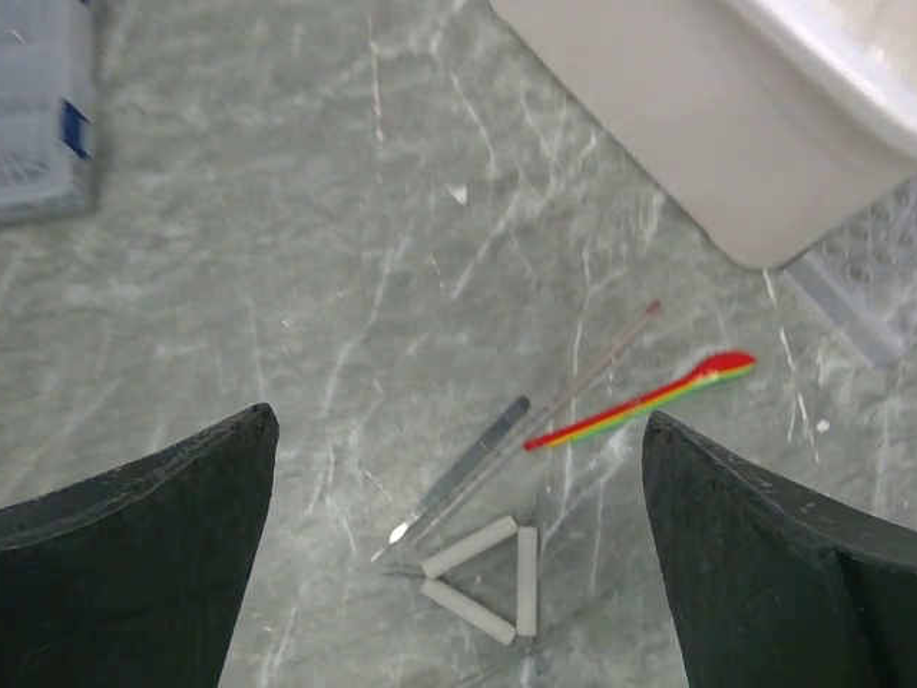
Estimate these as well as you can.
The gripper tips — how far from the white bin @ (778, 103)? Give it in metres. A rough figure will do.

Around 0.21m, I'd say.

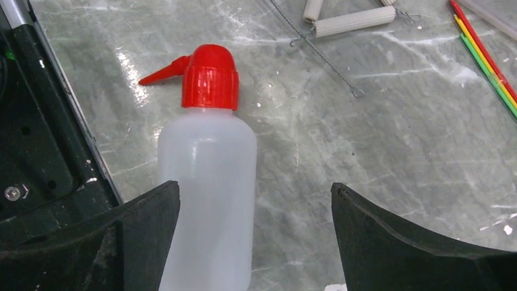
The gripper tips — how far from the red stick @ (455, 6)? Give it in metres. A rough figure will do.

Around 0.19m, I'd say.

